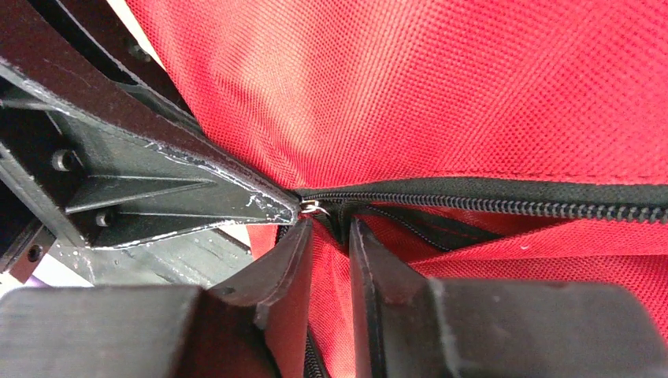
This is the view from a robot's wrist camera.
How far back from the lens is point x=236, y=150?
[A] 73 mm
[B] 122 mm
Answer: [B]
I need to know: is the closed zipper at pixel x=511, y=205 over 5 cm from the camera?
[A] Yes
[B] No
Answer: [A]
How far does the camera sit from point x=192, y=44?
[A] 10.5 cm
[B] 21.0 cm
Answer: [A]
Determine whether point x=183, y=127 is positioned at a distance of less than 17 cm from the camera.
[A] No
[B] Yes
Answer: [B]
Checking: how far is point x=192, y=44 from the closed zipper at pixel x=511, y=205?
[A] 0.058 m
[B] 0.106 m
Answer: [B]
